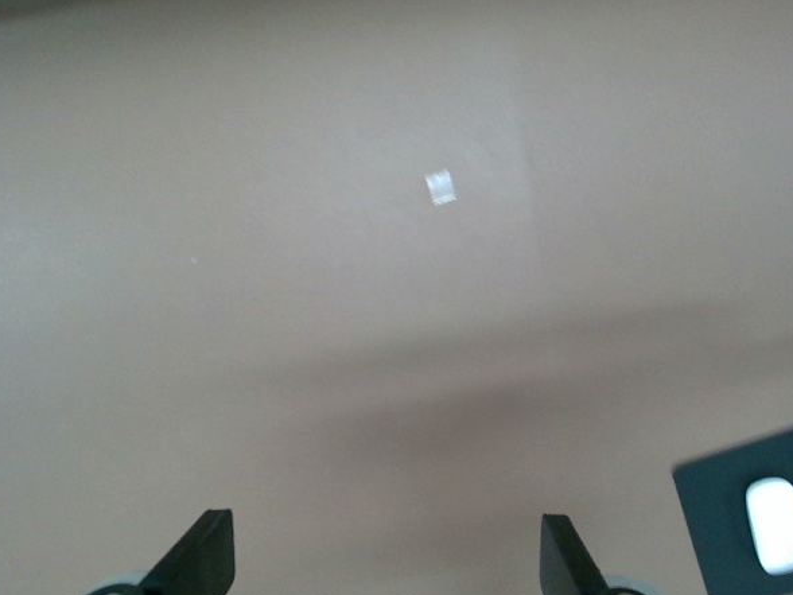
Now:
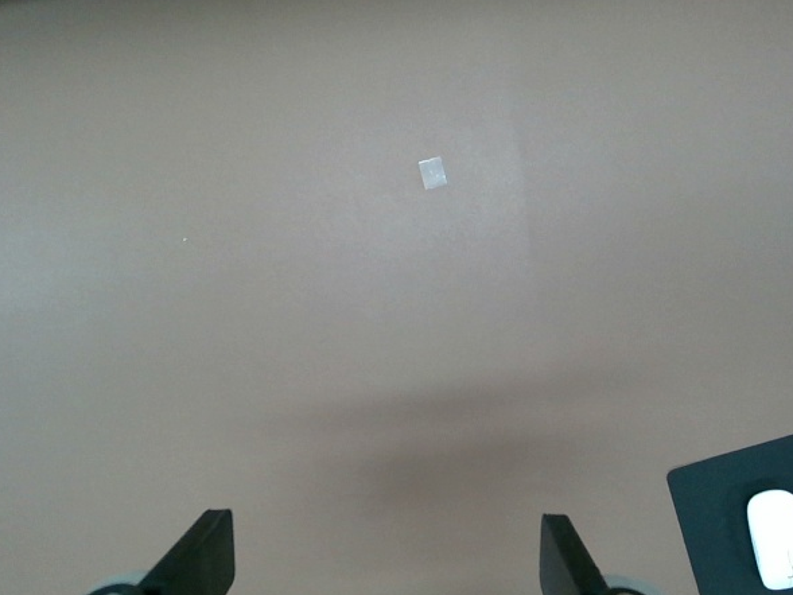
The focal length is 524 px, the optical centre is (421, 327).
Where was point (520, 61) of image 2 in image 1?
[525, 72]
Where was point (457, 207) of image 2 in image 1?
[465, 220]
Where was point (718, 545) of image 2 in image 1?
[719, 531]
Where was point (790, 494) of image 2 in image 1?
[787, 482]
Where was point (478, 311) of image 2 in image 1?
[489, 320]
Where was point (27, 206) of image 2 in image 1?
[36, 231]
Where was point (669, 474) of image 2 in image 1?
[673, 468]
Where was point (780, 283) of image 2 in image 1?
[779, 284]
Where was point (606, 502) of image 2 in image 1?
[614, 496]
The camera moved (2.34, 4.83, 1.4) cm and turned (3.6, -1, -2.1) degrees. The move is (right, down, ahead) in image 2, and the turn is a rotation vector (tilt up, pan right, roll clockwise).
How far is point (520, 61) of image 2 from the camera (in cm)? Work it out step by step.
Same point in image 1: (525, 72)
Lens distortion: small
With the camera's turn undone = (525, 72) rotated by (-3.6, 1, 2.1) degrees = (540, 115)
Shift in y = 115 - 61 = 54 px
Pixels from centre = 115 - 327 = -212 px
Depth = (focal length · move down - pixels from centre · move ahead) / shift = (524 · 4.83 - (-212) · 1.4) / 54 = (2530.92 - (-296.8)) / 54 = 2827.72 / 54 = 52.4 cm
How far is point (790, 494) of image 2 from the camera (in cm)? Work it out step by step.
Same point in image 1: (787, 482)
Lens distortion: small
With the camera's turn undone = (787, 482) rotated by (-3.6, 1, 2.1) degrees = (802, 535)
Shift in y = 535 - 494 = 41 px
Pixels from centre = 535 - 327 = 208 px
Depth = (focal length · move down - pixels from centre · move ahead) / shift = (524 · 4.83 - 208 · 1.4) / 41 = (2530.92 - 291.2) / 41 = 2239.72 / 41 = 54.6 cm
